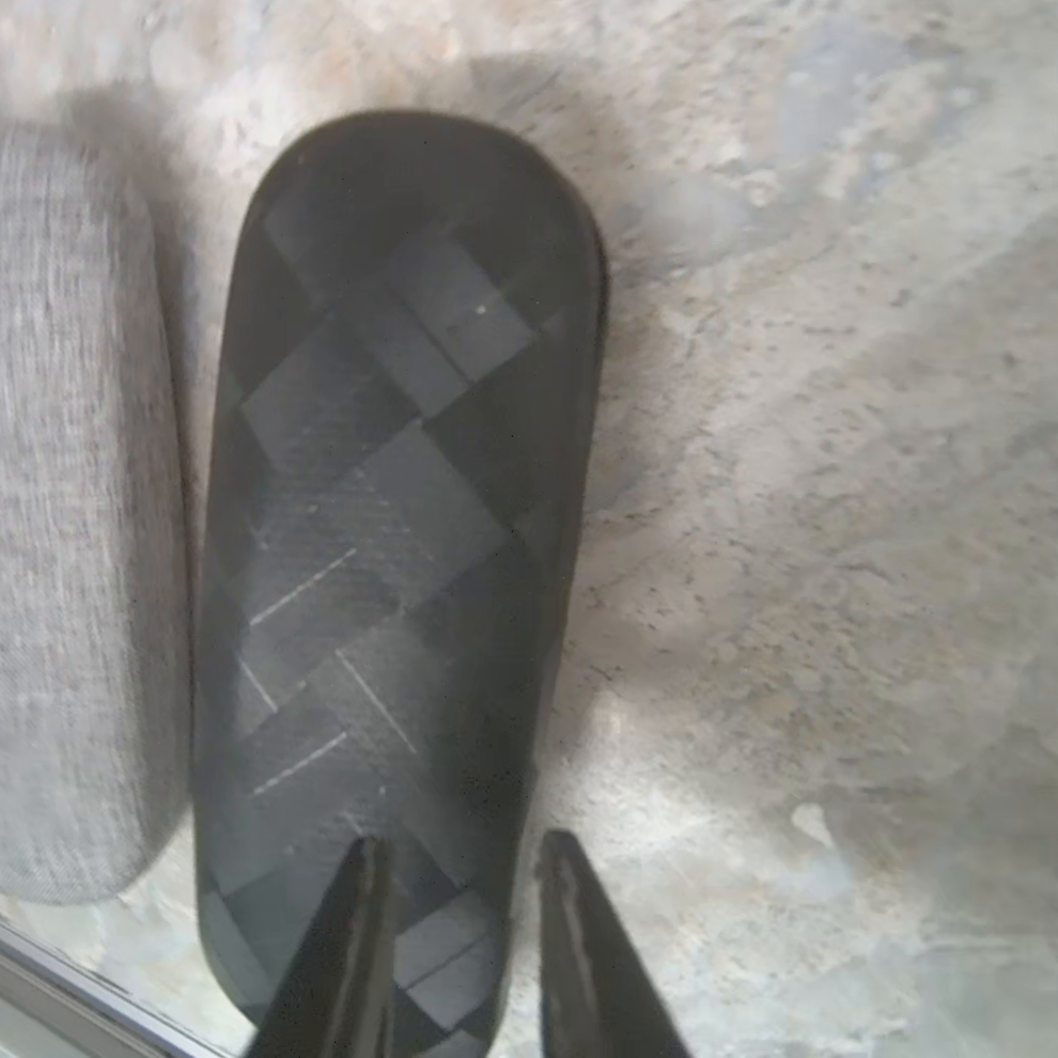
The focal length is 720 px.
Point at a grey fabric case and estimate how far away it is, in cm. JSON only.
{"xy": [32, 436], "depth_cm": 14.3}
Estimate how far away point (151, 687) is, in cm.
15.3
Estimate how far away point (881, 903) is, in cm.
11.4
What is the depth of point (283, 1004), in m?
0.066
